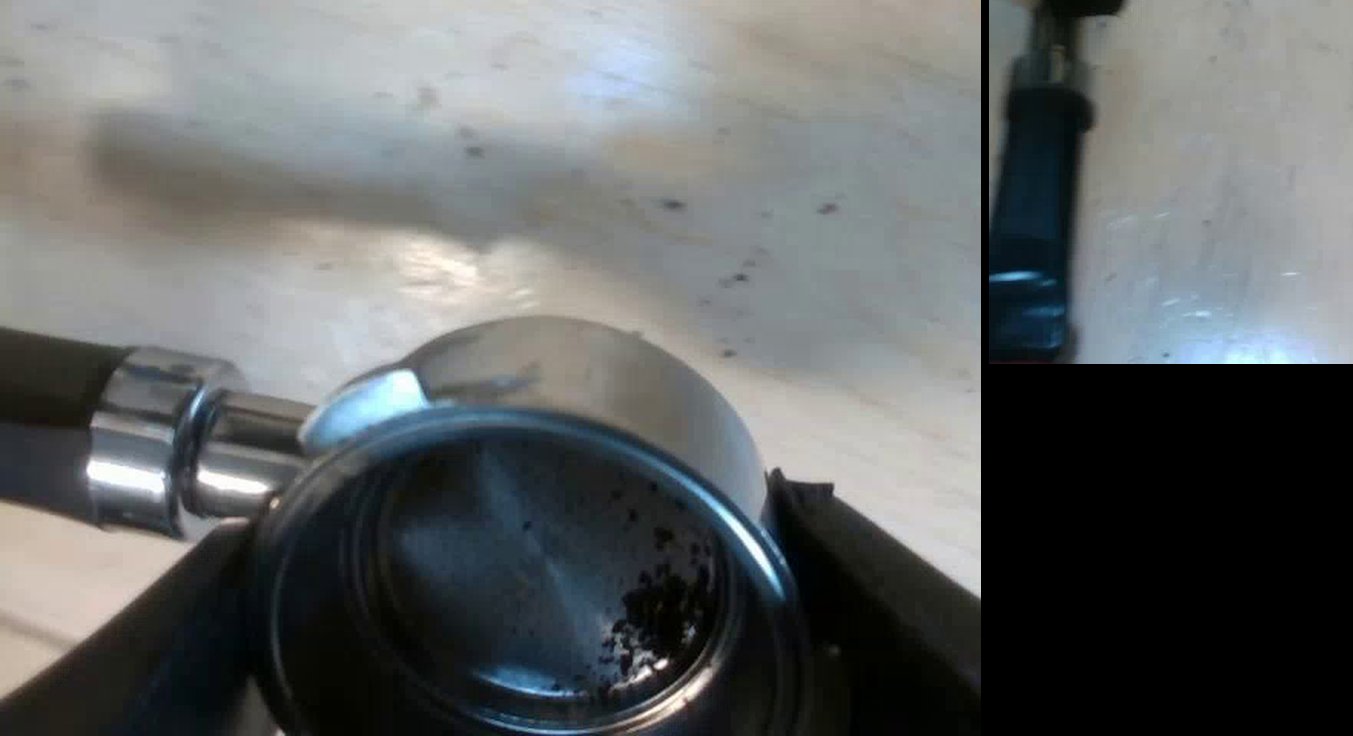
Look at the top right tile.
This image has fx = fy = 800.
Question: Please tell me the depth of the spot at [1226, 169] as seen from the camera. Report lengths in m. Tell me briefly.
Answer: The spot at [1226, 169] sits about 0.299 m away.

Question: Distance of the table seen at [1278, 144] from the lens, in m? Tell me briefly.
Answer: About 0.302 m from the camera.

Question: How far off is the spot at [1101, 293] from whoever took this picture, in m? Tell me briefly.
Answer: It's about 0.281 m away.

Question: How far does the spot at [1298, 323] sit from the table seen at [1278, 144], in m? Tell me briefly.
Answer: Around 0.068 m, point to point.

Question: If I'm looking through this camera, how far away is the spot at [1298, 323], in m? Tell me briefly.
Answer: Maybe 0.277 m.

